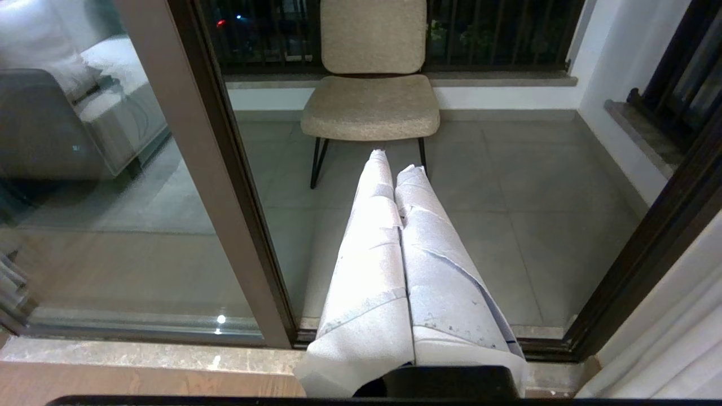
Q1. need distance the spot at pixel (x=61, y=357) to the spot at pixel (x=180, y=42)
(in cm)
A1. 125.2cm

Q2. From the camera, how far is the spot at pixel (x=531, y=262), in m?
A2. 1.431m

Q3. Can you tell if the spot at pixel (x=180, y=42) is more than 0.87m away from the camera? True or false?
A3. False

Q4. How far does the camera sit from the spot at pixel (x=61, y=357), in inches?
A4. 47.2in

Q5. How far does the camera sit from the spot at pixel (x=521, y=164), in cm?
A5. 182.7cm

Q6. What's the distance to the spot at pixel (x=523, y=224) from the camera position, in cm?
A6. 156.3cm

